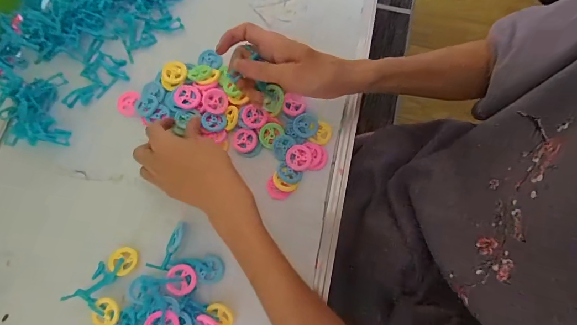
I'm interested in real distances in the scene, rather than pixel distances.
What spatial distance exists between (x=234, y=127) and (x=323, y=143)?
4.27 inches

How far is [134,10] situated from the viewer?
1.330ft

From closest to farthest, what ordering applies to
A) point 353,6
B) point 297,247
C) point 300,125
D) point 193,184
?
1. point 193,184
2. point 300,125
3. point 353,6
4. point 297,247

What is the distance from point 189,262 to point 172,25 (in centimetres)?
29.9

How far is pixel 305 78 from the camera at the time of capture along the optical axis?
0.994ft

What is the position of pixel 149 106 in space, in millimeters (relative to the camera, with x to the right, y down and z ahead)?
(-167, -67, 375)

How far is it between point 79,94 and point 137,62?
0.260 feet

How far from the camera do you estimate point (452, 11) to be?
3.303ft

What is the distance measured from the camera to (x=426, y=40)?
991mm

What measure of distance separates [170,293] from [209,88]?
0.751 ft

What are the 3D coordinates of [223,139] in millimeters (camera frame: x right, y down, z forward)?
(-77, -28, 368)

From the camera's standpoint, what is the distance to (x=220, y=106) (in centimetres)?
37.2

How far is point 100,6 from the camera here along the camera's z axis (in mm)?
396

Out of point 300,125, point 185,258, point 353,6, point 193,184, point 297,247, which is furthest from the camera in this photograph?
point 297,247

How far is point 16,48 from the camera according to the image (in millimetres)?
385

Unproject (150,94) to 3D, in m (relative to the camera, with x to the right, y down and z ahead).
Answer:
(-0.168, -0.083, 0.381)

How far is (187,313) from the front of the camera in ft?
1.022

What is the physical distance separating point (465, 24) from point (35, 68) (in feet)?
3.734

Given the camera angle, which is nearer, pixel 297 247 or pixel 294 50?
pixel 294 50

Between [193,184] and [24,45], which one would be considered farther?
[24,45]

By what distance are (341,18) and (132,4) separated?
0.274 meters

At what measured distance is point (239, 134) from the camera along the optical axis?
0.371m

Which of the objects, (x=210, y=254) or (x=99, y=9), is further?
(x=99, y=9)
